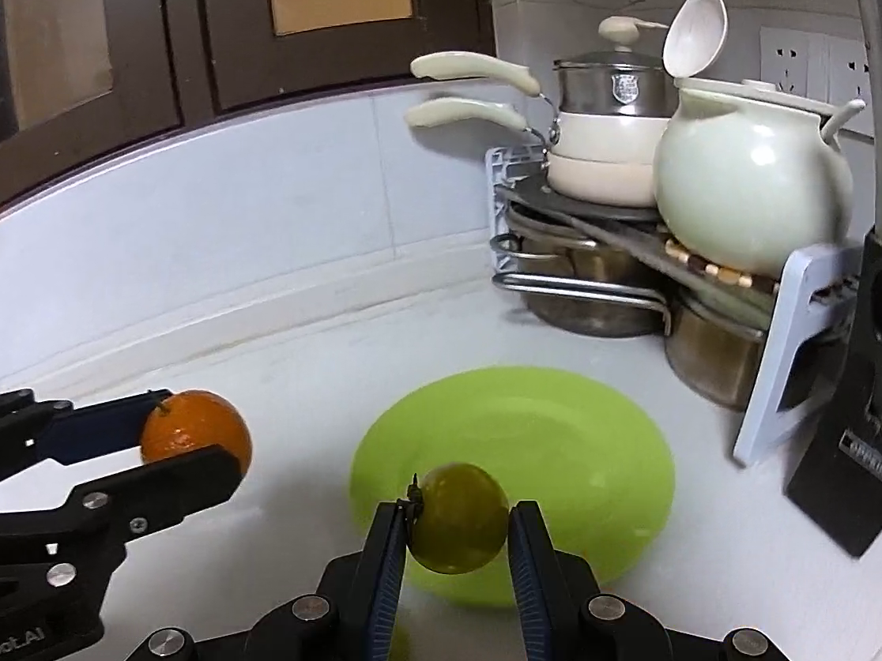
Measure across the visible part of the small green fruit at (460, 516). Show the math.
Physical span ≈ 3.0 cm
Endpoints: (453, 575), (468, 463)
Apparent span = √((468 - 453)² + (575 - 463)²) = 113 px
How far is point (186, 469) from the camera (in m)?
0.12
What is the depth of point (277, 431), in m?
0.41
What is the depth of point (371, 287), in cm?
57.0
